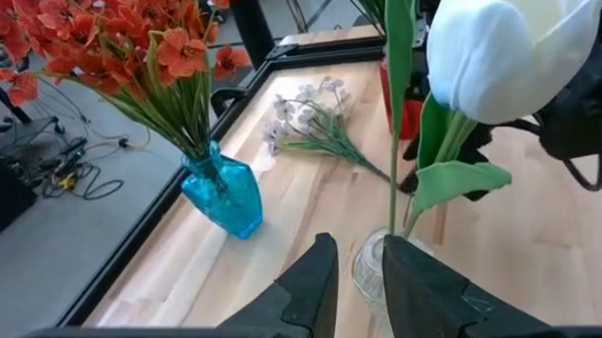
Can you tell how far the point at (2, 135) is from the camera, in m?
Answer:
3.025 m
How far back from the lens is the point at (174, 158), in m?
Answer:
2.331 m
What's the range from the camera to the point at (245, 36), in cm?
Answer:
165.9 cm
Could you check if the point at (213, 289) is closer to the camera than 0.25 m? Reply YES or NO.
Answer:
NO
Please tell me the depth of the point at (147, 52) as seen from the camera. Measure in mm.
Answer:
279 mm
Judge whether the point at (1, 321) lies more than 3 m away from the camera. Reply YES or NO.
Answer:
NO
